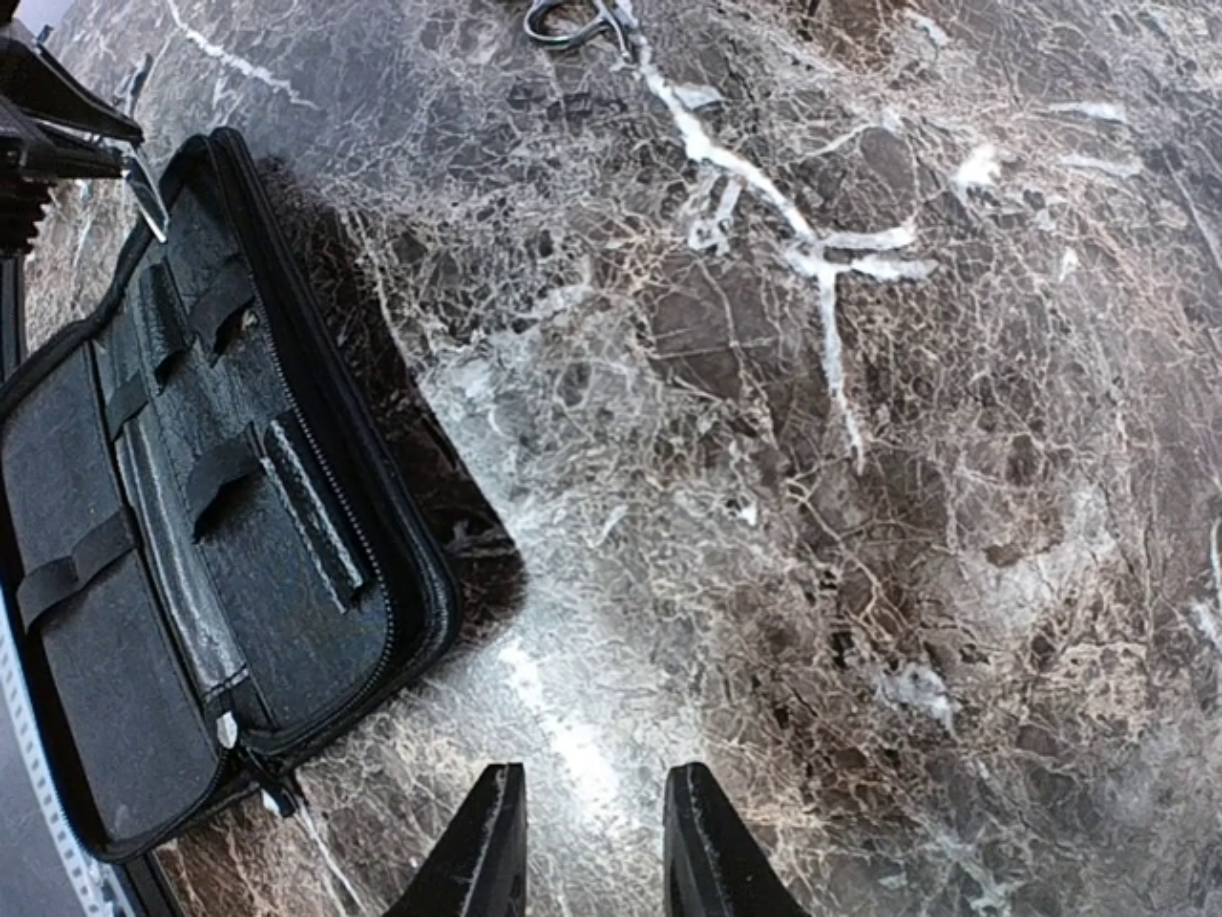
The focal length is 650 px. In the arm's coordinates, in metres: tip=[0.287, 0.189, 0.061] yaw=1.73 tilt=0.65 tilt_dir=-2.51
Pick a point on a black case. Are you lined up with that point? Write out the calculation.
Black case: pixel (226, 581)
Where the gripper would land, going straight down: (669, 714)
Gap right in the picture ≈ -0.140 m
Gap up in the picture ≈ 0.025 m
Picture right, in the arm's axes = (cos(yaw), sin(yaw)) = (cos(1.73), sin(1.73)) = (-0.159, 0.987)
Picture up, in the arm's axes = (-sin(yaw), cos(yaw)) = (-0.987, -0.159)
Move = gap right × picture right + gap up × picture up = -0.140 × (-0.159, 0.987) + 0.025 × (-0.987, -0.159) = (-0.002, -0.142) m
Target = tip + move = (0.287, 0.189) + (-0.002, -0.142) = (0.285, 0.047) m
Distance to move = √((-0.002)² + (-0.142)²) = 0.142 m
Lined up (within 0.02 m)? 0.142 ≥ 0.02, so no
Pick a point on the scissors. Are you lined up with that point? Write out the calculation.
Scissors: pixel (608, 23)
Where the gripper would land, going straight down: (669, 714)
Gap right in the picture ≈ -0.012 m
Gap up in the picture ≈ 0.190 m
Picture right, in the arm's axes = (cos(yaw), sin(yaw)) = (cos(1.73), sin(1.73)) = (-0.159, 0.987)
Picture up, in the arm's axes = (-sin(yaw), cos(yaw)) = (-0.987, -0.159)
Move = gap right × picture right + gap up × picture up = -0.012 × (-0.159, 0.987) + 0.190 × (-0.987, -0.159) = (-0.186, -0.042) m
Target = tip + move = (0.287, 0.189) + (-0.186, -0.042) = (0.101, 0.147) m
Distance to move = √((-0.186)² + (-0.042)²) = 0.191 m
Lined up (within 0.02 m)? 0.191 ≥ 0.02, so no
